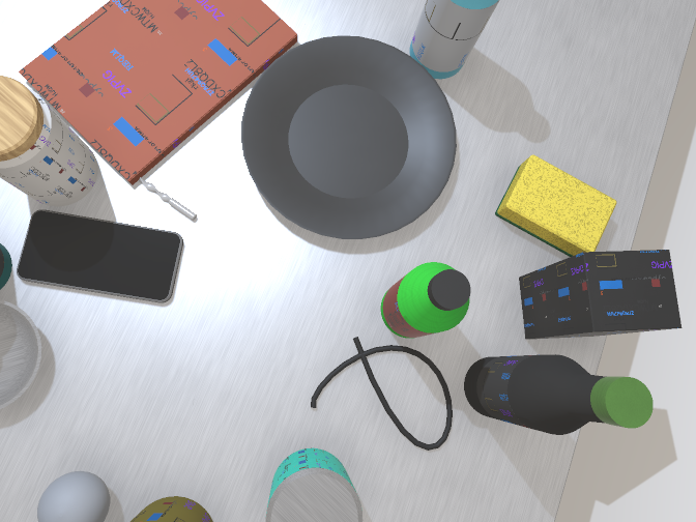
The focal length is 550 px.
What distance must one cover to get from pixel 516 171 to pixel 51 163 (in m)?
0.46

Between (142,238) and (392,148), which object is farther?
(392,148)

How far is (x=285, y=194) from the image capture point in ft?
1.83

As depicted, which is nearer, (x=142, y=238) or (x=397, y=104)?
(x=142, y=238)

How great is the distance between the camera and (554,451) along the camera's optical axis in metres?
0.55

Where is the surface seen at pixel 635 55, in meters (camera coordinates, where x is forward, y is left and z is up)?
(0.643, -0.336, 0.240)

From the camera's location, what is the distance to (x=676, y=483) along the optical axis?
62.2cm

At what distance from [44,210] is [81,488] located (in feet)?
0.87

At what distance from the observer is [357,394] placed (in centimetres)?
54.1

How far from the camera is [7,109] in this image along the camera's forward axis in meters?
0.42

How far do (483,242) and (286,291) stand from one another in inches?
8.42

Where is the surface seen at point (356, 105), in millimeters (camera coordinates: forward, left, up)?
(593, -10, 169)

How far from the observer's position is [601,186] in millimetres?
607

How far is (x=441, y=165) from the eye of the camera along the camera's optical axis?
575 mm

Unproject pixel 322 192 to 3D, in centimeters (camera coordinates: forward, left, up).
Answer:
(57.2, 2.6, 7.2)

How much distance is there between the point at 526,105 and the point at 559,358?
0.32 metres

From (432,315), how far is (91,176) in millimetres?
359

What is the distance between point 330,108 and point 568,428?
38.8 centimetres

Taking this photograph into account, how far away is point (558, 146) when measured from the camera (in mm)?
611

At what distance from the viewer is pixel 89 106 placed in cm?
55.6
